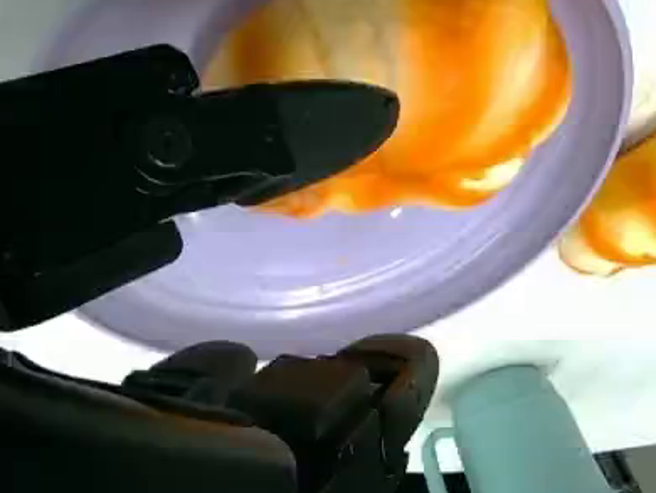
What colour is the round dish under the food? The dish is light purple.
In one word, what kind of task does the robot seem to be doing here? Serving
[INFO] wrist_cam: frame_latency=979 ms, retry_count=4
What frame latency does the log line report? 979 ms
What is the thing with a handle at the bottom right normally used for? It is normally used for holding drinks.
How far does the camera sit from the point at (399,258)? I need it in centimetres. 27.4 centimeters
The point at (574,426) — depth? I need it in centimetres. 37.5 centimeters
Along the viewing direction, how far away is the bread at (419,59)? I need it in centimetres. 15.3 centimeters
